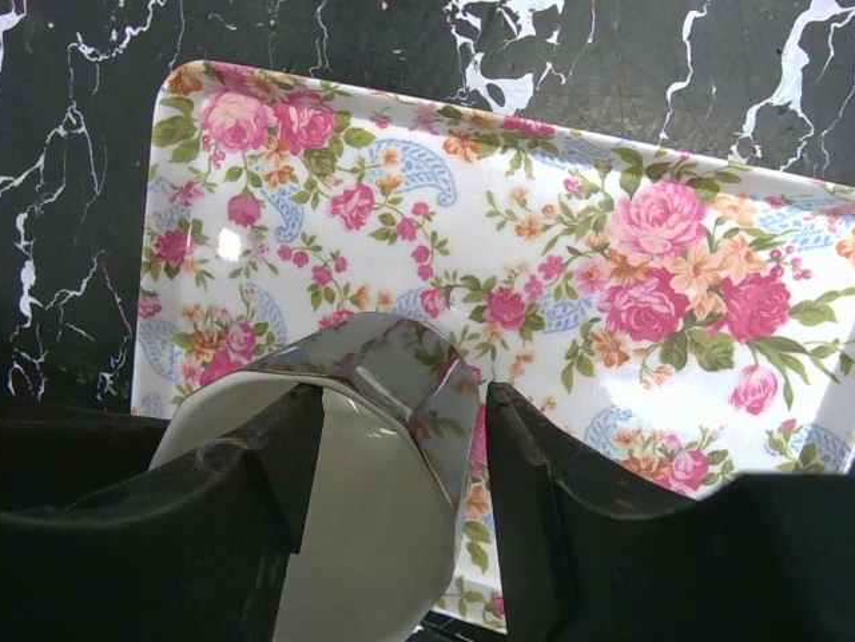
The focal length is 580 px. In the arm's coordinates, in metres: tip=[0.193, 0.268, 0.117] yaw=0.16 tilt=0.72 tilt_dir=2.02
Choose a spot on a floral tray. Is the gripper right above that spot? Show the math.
Floral tray: pixel (686, 290)
Going straight down, the gripper lands at: (399, 395)
Offset right in the image: about 0.086 m
Offset up in the image: about 0.017 m
Image right, in the arm's axes = (cos(yaw), sin(yaw)) = (cos(0.16), sin(0.16)) = (0.987, 0.159)
Image up, in the arm's axes = (-sin(yaw), cos(yaw)) = (-0.159, 0.987)
Move = offset right * image right + offset up * image up = 0.086 * (0.987, 0.159) + 0.017 * (-0.159, 0.987) = (0.082, 0.030) m
New position = tip + move = (0.193, 0.268) + (0.082, 0.030) = (0.275, 0.298) m
Length of the move = sqrt(0.082^2 + 0.030^2) = 0.087 m
Lined up (within 0.02 m)? 0.087 >= 0.02, so no
